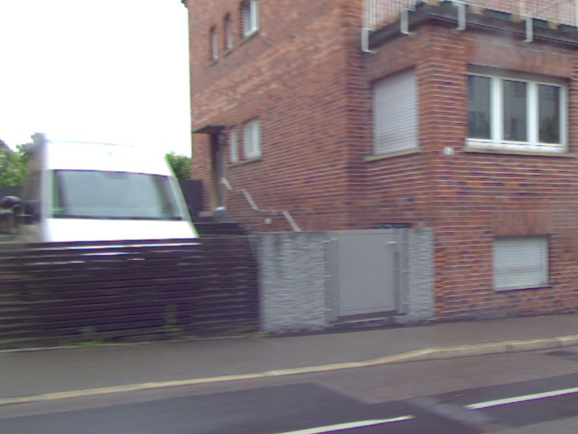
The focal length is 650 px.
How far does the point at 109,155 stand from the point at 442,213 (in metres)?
5.12

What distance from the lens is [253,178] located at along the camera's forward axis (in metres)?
15.8

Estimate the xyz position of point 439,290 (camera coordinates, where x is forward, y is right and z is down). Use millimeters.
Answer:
(10126, 2418, 1130)

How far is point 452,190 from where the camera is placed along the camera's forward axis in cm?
1021

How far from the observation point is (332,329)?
9.04 metres

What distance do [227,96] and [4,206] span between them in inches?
264

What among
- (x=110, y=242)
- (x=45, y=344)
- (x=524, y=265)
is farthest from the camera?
(x=524, y=265)

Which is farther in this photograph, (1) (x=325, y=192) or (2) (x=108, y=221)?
(1) (x=325, y=192)

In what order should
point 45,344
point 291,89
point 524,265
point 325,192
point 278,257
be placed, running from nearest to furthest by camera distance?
1. point 45,344
2. point 278,257
3. point 524,265
4. point 325,192
5. point 291,89

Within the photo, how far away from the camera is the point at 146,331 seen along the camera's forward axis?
8.26 m

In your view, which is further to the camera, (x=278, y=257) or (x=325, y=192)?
(x=325, y=192)

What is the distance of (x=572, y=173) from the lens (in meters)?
11.4

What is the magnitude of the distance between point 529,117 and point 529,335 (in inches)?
168

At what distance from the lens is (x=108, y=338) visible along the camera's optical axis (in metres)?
8.14

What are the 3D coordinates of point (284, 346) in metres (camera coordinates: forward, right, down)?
(8.64, -0.06, 1.66)

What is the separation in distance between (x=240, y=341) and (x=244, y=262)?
40.4 inches

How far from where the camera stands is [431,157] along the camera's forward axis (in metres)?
10.1

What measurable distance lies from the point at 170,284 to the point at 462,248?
4699mm

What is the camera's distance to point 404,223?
10533mm

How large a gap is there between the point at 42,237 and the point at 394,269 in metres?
4.86

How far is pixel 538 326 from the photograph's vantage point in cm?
931

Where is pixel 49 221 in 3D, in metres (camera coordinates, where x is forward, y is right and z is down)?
(8.65, -3.01, 0.07)
